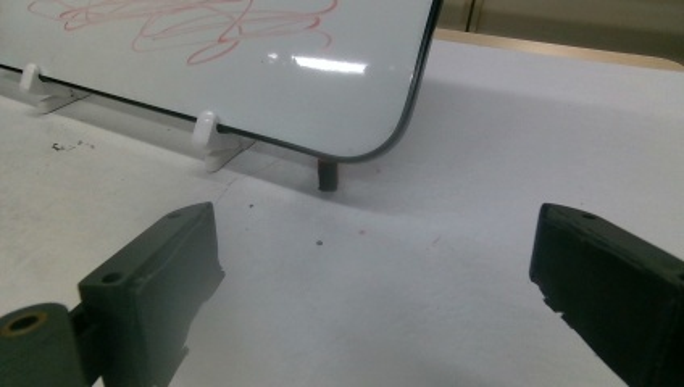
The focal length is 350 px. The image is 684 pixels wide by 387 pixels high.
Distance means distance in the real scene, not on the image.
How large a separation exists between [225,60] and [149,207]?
0.093m

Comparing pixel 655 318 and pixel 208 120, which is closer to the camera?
pixel 655 318

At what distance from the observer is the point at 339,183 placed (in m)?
0.202

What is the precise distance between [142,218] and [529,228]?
0.656 feet

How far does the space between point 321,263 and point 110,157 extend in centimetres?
16.3

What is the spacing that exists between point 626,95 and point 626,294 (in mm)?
286

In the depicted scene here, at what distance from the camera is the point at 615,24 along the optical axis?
116.1 cm

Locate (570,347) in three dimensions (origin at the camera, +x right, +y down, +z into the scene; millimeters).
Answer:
(87, 58, 132)

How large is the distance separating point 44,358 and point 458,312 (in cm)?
13.2

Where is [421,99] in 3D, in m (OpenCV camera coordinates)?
(0.063, -0.074, 0.274)

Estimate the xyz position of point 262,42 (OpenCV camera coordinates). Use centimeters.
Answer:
(-4.3, -8.2, 19.2)

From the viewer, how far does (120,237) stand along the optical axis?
0.574 feet

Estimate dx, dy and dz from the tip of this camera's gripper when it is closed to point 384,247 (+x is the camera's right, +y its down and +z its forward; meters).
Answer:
(0.012, 0.019, 0.055)

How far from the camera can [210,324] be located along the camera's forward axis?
14.1 cm

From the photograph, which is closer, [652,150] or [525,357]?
[525,357]

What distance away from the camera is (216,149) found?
20.4 centimetres

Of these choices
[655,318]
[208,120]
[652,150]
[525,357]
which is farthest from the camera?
[652,150]

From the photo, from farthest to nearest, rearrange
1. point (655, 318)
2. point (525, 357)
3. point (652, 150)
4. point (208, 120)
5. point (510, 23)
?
1. point (510, 23)
2. point (652, 150)
3. point (208, 120)
4. point (525, 357)
5. point (655, 318)

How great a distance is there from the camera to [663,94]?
27.5 cm

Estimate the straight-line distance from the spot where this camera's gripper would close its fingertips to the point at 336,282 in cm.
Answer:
5.4

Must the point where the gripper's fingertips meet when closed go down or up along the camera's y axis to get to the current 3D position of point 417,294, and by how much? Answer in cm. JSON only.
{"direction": "down", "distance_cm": 3.7}

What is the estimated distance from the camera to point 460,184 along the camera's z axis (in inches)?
7.86

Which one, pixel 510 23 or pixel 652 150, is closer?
pixel 652 150

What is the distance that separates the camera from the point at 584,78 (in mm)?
299

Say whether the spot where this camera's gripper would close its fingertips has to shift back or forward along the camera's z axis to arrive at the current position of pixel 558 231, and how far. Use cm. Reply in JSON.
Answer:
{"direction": "back", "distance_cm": 3.0}

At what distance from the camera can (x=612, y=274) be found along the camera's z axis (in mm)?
68
